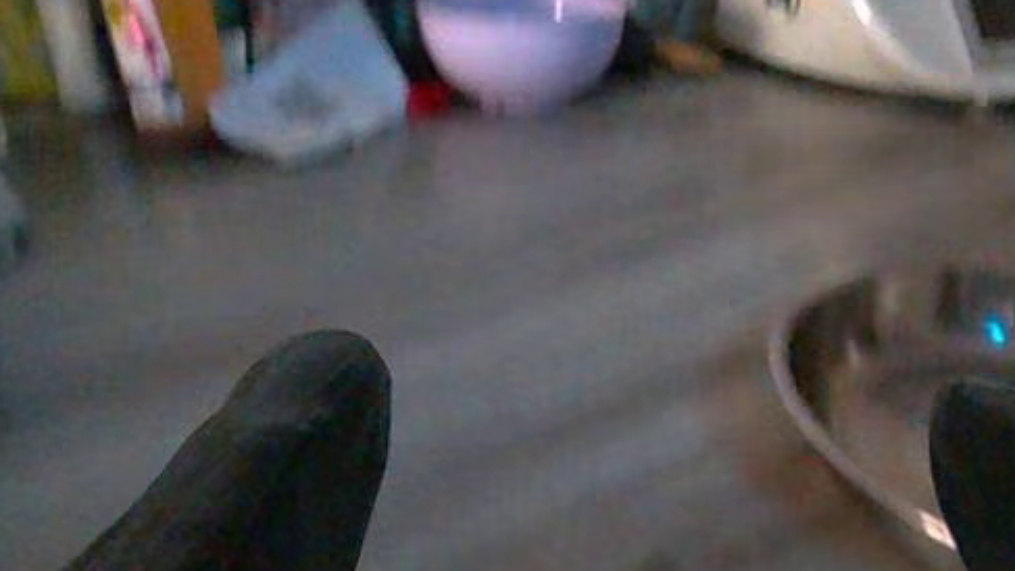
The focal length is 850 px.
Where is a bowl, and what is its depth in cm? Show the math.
Location: (478, 46)
Edge pixels: (426, 48), (615, 48)
Size in the image = 615 - 426 = 189 px
True size ≈ 12.1 cm
Distance from the camera = focal length × true size / size in the image = 850 × 12.1 / 189 = 54.4 cm
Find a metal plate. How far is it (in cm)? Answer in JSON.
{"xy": [868, 355], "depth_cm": 26.6}
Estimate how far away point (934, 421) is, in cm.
10.4
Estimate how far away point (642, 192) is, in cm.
43.2
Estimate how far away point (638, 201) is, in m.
0.423
